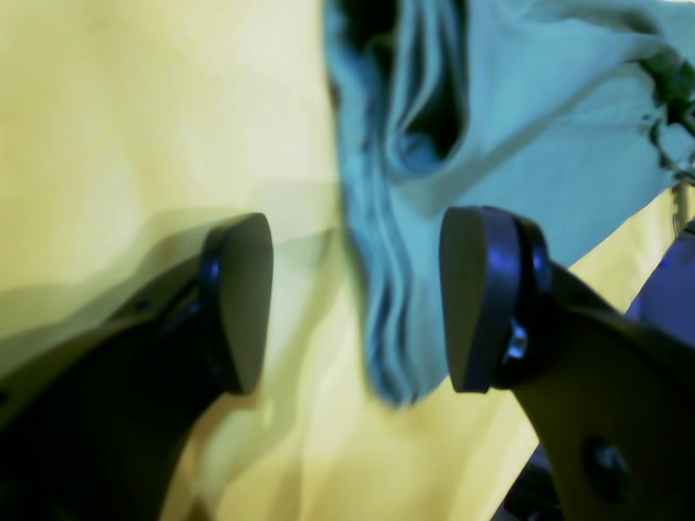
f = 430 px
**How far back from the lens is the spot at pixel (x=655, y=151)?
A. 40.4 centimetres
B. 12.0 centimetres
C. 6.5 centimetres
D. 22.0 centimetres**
A

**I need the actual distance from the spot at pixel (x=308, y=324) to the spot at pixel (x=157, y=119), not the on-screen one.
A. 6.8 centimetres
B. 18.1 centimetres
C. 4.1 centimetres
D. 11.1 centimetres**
A

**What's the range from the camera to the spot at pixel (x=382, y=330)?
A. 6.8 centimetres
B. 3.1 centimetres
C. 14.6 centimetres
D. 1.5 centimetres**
C

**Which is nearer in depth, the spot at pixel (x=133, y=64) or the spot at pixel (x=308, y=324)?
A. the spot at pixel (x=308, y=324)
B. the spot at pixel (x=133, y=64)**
B

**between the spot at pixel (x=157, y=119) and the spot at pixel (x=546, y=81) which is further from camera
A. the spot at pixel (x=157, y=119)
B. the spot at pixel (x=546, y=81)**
B

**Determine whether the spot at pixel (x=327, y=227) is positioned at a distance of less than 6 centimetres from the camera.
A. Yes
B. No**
B

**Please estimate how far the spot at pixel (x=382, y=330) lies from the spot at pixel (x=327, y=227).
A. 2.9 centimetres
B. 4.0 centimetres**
B

